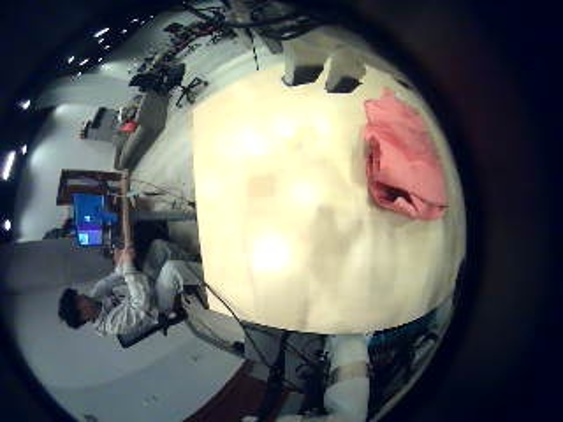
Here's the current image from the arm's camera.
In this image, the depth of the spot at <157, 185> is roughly 214.8 cm.
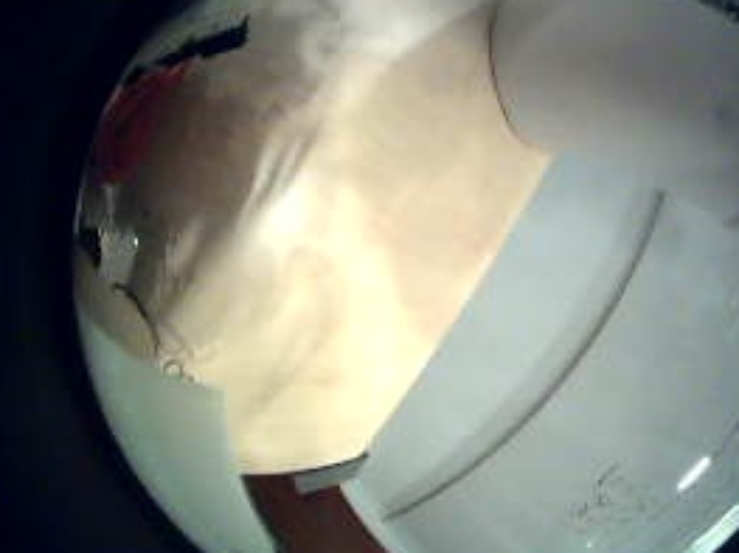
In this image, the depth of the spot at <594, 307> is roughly 34.0 cm.
